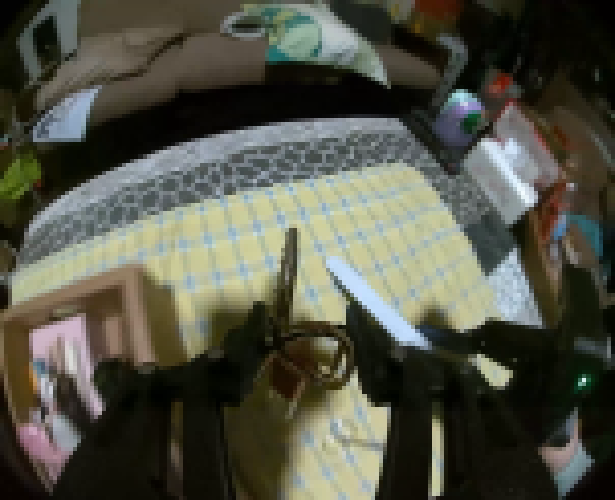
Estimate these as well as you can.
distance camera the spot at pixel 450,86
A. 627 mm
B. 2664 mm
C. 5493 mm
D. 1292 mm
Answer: D. 1292 mm
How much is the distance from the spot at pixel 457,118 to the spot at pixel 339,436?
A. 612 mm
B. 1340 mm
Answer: A. 612 mm
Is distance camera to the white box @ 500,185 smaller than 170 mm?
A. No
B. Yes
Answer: A. No
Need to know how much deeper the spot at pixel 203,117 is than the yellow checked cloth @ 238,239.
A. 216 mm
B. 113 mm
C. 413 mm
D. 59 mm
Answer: C. 413 mm
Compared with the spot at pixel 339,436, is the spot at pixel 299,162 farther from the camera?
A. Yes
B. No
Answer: A. Yes
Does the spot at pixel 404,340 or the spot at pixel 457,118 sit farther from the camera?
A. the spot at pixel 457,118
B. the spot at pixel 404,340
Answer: A. the spot at pixel 457,118
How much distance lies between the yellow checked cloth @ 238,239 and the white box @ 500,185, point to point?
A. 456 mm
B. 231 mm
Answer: A. 456 mm
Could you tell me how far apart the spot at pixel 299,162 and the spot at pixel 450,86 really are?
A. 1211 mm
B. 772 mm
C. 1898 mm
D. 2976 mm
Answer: C. 1898 mm
